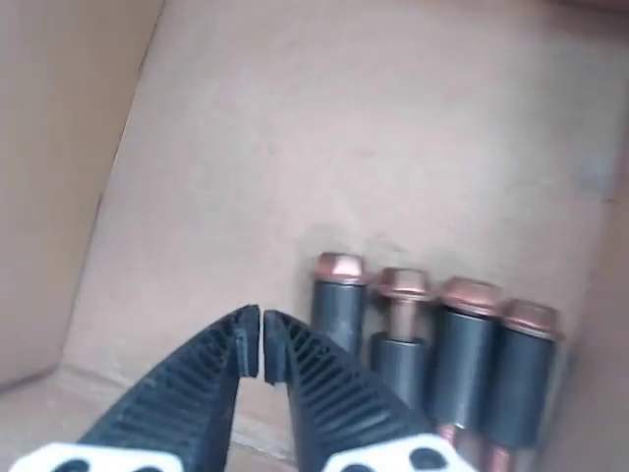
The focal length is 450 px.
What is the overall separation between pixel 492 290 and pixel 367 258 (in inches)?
1.78

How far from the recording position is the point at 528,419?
0.476 feet

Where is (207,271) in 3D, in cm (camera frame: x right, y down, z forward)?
(-4.0, 1.6, 18.0)

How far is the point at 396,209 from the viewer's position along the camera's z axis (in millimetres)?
170

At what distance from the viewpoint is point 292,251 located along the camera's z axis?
6.89 inches

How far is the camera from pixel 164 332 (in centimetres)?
18.2

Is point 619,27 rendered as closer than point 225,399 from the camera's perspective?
No

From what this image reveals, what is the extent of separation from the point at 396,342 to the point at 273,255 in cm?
5.7

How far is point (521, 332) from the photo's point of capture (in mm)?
147

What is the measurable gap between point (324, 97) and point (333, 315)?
84 millimetres

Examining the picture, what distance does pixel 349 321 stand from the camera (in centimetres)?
15.9

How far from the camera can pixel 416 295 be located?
0.511 feet

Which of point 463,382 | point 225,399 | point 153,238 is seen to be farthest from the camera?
point 153,238

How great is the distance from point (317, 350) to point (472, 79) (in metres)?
0.12

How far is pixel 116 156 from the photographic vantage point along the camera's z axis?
189 mm

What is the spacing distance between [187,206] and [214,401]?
108mm

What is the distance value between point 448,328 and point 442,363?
12 millimetres

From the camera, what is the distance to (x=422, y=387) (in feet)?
0.51

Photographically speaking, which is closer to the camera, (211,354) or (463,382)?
(211,354)

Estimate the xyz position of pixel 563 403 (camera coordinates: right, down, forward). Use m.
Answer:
(0.089, 0.060, 0.154)

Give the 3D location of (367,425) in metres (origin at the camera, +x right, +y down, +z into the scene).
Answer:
(0.011, 0.037, 0.084)

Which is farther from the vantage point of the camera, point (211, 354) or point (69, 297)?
point (69, 297)

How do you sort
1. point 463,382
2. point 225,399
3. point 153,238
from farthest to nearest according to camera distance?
point 153,238
point 463,382
point 225,399
